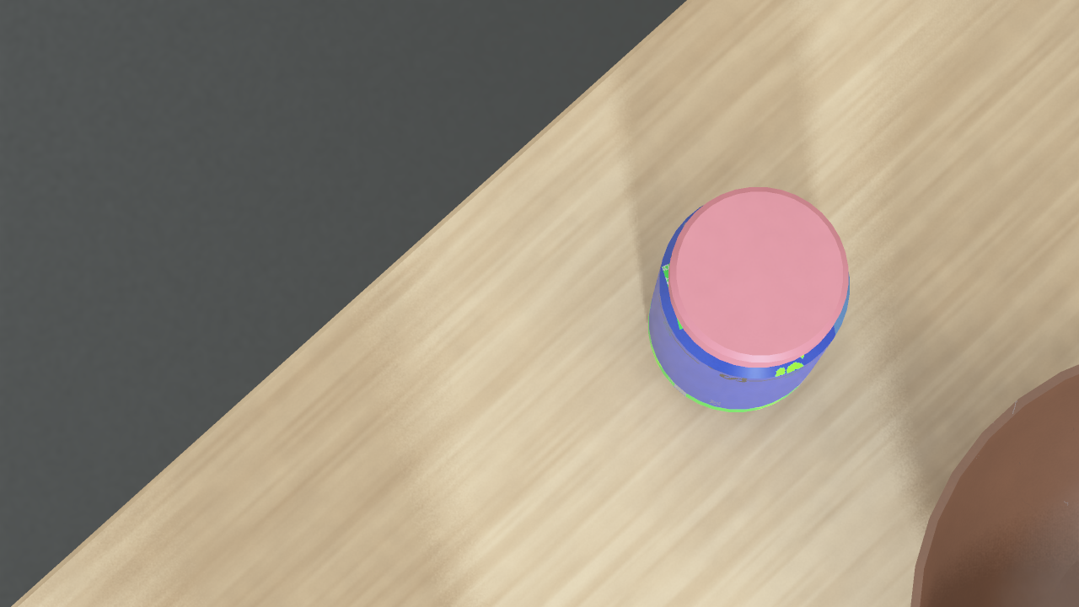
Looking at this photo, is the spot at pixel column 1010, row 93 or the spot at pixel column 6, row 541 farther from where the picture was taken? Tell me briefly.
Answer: That's the spot at pixel column 6, row 541.
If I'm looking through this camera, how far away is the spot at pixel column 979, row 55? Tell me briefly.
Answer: It's 99.8 cm away.
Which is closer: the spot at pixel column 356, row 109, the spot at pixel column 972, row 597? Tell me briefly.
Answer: The spot at pixel column 972, row 597 is in front.
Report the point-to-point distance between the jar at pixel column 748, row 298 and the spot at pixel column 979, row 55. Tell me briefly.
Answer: About 18.1 cm.
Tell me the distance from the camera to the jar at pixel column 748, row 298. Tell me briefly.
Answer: Estimated at 87.2 cm.
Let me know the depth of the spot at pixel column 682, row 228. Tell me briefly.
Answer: Approximately 89.5 cm.
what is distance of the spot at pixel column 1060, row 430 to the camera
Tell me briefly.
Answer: It's 93.6 cm away.
